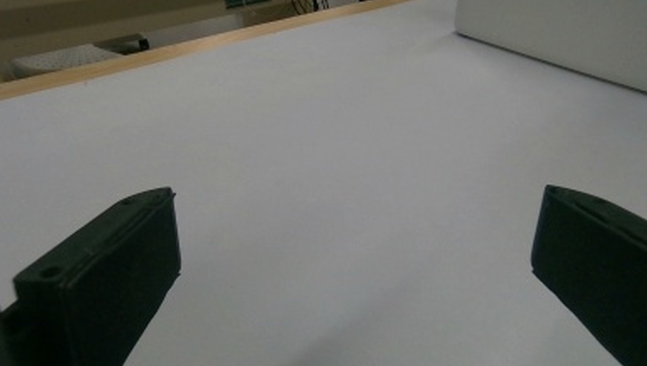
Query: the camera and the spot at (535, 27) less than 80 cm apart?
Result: yes
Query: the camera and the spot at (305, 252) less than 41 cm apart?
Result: yes
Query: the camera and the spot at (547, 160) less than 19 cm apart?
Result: no
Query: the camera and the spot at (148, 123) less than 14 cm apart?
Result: no
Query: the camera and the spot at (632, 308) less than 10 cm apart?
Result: yes
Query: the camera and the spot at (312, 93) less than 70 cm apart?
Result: yes
